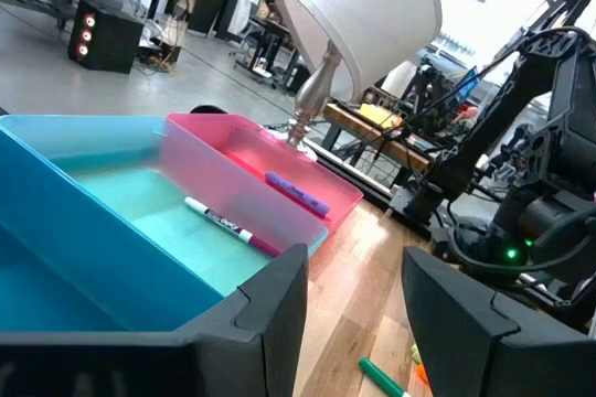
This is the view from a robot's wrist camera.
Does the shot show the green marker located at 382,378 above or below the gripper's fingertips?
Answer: Below.
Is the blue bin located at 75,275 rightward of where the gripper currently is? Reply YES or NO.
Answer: NO.
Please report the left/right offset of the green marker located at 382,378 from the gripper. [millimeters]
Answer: 38 millimeters right.
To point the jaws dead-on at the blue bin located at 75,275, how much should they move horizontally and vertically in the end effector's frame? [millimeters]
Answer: 196 millimeters left, 84 millimeters down.
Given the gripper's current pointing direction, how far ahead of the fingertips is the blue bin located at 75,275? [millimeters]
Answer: Around 128 millimeters.
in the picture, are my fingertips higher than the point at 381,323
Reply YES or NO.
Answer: YES.
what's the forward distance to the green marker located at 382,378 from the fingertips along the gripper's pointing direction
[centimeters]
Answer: Around 15.1 centimeters.
